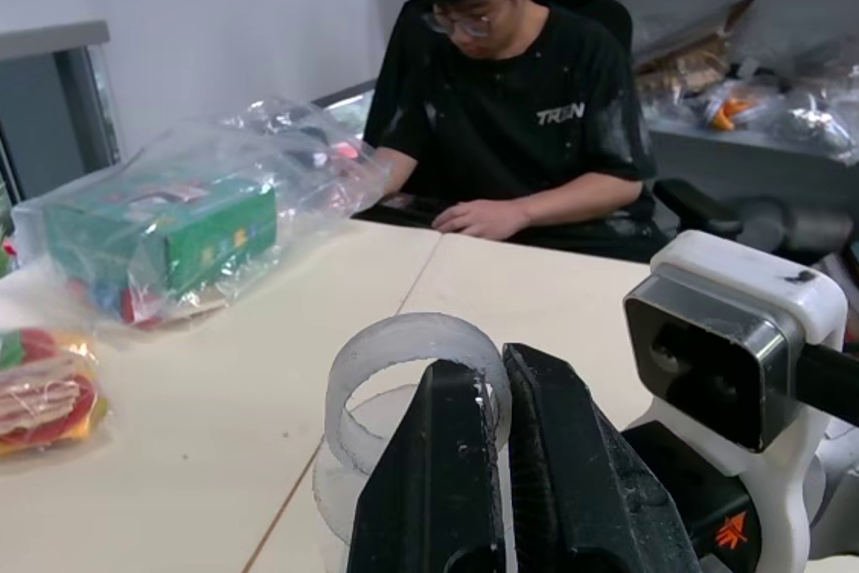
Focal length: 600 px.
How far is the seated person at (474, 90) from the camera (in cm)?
111.2
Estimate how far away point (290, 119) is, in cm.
66.5
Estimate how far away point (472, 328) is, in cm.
9.2
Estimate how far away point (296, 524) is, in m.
0.352
